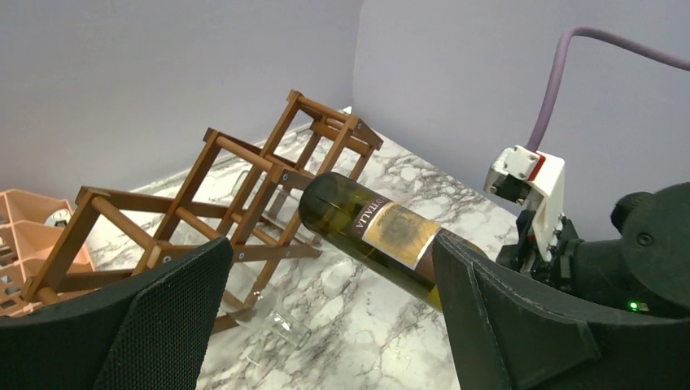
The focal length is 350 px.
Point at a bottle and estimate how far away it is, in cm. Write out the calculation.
Position in the image: (382, 233)
Endpoints: (364, 263), (400, 205)
Span in the image = √((400 - 364)² + (263 - 205)²) = 68 px
Physical span ≈ 6.9 cm
Depth = focal length · physical span / span in the image = 350 · 6.9 / 68 = 35.5 cm
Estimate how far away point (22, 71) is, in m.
0.48
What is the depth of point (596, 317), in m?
0.06
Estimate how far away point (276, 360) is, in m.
0.47
